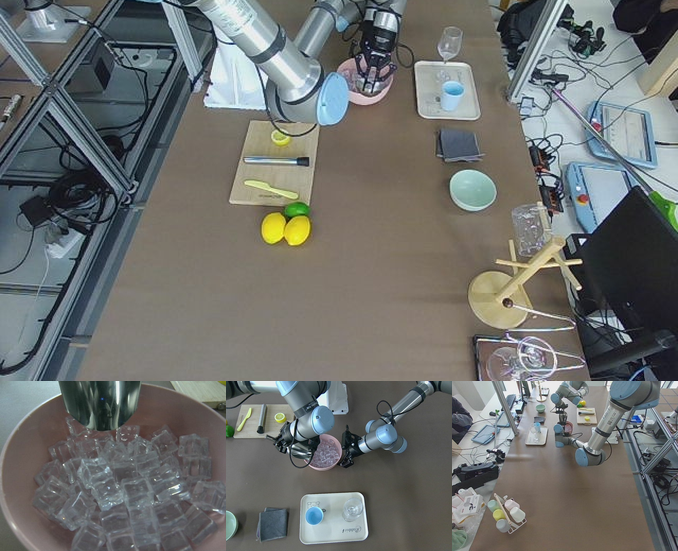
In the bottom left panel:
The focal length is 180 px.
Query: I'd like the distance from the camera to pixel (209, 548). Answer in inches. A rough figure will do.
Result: 5
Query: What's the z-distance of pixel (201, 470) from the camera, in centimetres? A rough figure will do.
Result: 20
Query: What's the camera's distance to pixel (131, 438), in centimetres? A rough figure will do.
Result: 23
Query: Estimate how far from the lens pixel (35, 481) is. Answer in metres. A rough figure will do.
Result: 0.19
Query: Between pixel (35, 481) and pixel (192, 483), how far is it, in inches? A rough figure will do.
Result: 7
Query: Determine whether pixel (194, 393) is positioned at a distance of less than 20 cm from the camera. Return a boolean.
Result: false
